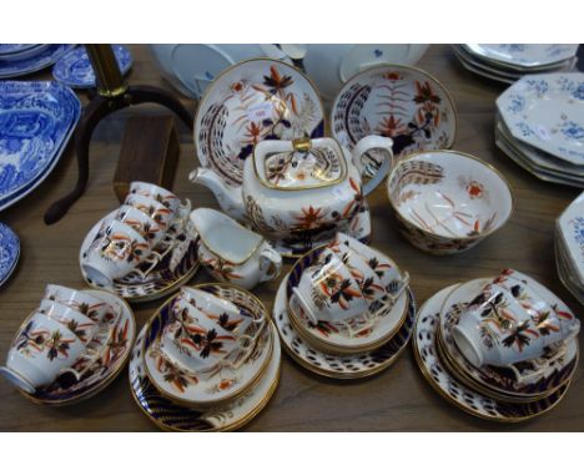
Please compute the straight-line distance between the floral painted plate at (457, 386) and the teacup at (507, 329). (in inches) about 3.3 inches
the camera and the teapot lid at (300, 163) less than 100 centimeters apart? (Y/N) Y
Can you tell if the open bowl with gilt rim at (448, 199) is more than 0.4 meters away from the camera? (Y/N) Y
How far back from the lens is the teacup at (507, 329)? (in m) about 0.656 meters
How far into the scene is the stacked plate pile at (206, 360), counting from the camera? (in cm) about 67.7 centimeters
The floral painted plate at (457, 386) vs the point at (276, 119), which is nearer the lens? the floral painted plate at (457, 386)
